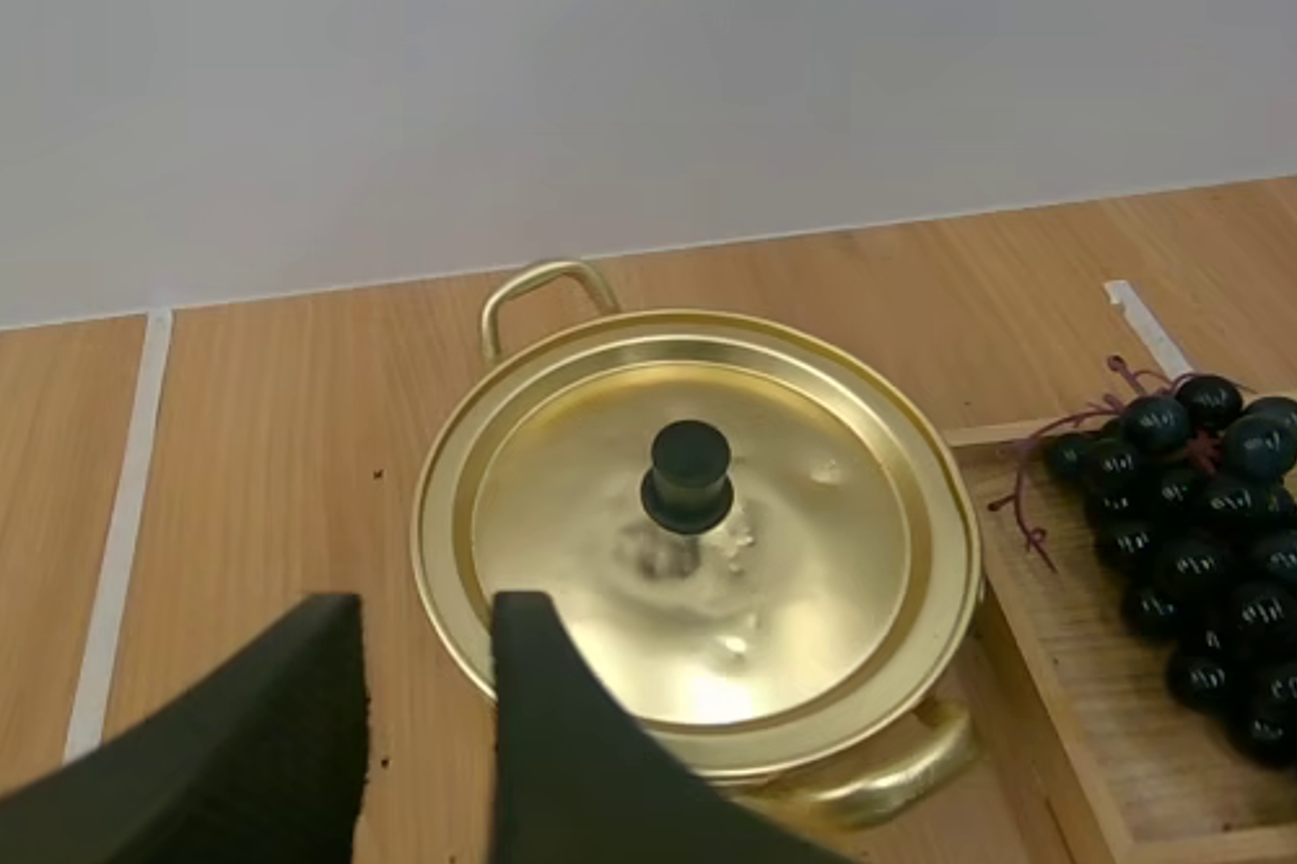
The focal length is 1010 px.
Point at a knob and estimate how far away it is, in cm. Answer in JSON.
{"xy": [688, 473], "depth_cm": 28.9}
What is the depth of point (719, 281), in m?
0.48
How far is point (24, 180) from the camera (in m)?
0.43
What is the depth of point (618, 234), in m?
0.49
